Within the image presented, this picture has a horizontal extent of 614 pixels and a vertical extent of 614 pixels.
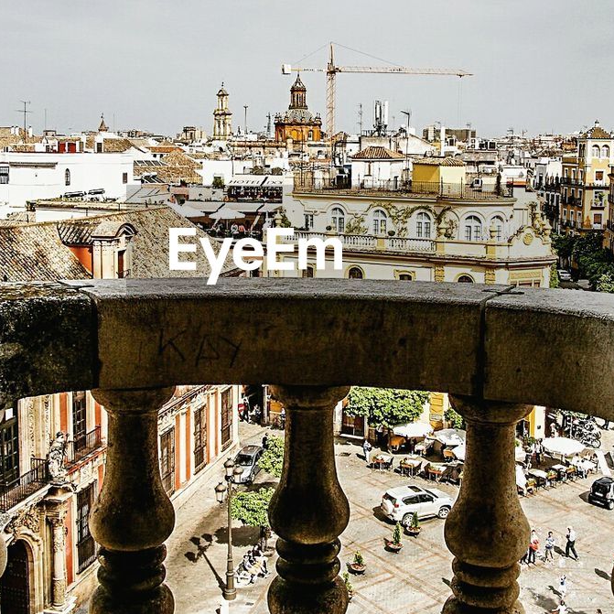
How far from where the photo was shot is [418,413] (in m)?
28.6

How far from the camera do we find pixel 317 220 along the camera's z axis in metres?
34.2

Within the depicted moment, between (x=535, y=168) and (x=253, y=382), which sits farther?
(x=535, y=168)

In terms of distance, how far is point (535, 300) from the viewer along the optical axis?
9.18 feet

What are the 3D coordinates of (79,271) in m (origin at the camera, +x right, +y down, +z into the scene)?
(-5.15, -0.81, 20.27)

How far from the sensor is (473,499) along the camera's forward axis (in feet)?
9.27

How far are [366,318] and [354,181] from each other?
41.3 m

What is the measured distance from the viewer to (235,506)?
21.0 metres

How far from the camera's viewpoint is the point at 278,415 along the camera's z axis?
1342 inches

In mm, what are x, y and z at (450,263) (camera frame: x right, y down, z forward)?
(4971, -1534, 31104)

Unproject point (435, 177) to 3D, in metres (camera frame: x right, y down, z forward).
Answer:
(5.37, -5.46, 37.44)

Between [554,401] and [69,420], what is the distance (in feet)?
60.3

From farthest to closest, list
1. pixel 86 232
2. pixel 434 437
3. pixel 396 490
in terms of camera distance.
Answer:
pixel 434 437 > pixel 396 490 > pixel 86 232

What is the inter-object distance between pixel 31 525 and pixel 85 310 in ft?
57.2

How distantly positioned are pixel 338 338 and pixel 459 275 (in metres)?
29.2

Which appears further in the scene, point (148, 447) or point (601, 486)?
point (601, 486)

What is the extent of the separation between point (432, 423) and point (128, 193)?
26.0 m

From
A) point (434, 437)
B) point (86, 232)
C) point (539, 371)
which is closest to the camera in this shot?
point (539, 371)

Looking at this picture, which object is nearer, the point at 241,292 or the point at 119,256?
the point at 241,292

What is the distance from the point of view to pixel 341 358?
281 cm

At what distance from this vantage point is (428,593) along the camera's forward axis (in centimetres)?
2076

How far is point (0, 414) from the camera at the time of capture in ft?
8.81

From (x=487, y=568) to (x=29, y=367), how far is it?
152 centimetres
